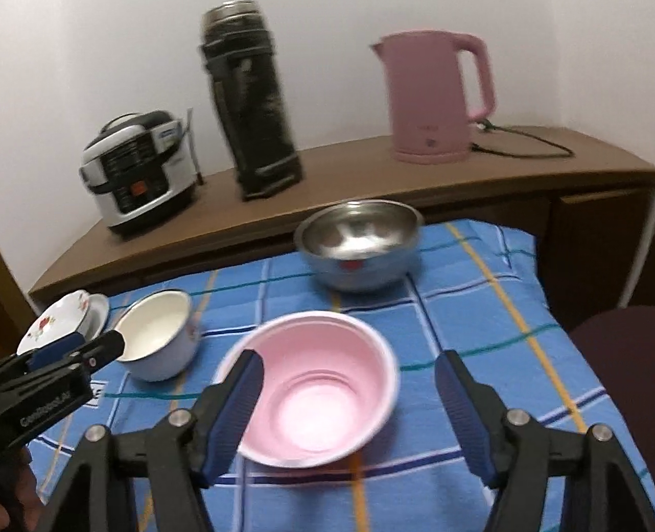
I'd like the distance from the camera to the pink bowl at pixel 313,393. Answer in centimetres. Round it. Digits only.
23
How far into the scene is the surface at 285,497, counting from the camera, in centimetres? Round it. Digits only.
16
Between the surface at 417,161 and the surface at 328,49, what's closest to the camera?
surface at 417,161
